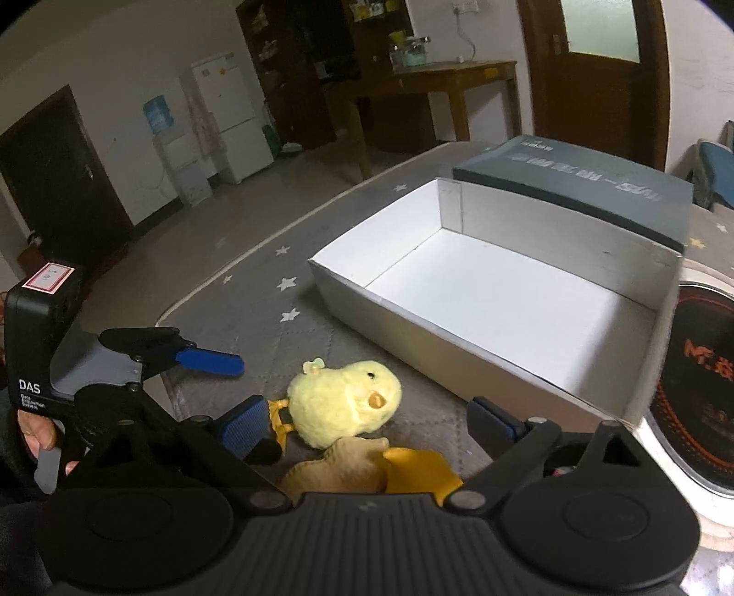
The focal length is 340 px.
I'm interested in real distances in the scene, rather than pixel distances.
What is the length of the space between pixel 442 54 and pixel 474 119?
521 mm

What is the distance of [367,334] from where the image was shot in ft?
0.916

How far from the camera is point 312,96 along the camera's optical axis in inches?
122.79

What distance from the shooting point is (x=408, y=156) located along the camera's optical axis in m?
2.575

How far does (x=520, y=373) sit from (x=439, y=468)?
0.206 feet

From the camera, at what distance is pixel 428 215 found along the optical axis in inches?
14.07

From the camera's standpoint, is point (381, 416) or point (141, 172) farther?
point (141, 172)

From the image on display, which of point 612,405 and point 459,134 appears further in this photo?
point 459,134

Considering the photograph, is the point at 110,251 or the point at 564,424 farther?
the point at 110,251

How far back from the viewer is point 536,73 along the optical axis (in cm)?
143.1

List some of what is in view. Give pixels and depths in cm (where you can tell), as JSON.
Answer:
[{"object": "orange duck", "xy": [422, 472], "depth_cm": 15.4}, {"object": "beige toy", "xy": [340, 468], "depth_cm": 17.3}, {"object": "open white box", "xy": [459, 358], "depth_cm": 19.1}, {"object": "round black cooktop", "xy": [702, 367]}, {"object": "grey lid", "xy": [574, 184], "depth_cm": 28.2}, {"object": "pale yellow plush chick", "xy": [349, 404], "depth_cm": 19.3}]

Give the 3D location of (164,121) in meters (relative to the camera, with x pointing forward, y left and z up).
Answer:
(2.586, 2.037, 1.969)

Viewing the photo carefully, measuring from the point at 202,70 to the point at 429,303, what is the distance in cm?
346.3

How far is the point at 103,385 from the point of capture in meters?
0.157

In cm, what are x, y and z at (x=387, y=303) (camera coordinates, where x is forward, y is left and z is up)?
(22.0, -1.4, 0.8)

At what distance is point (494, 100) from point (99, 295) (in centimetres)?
332.4

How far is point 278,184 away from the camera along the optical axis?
2.770m

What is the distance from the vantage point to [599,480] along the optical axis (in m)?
0.050
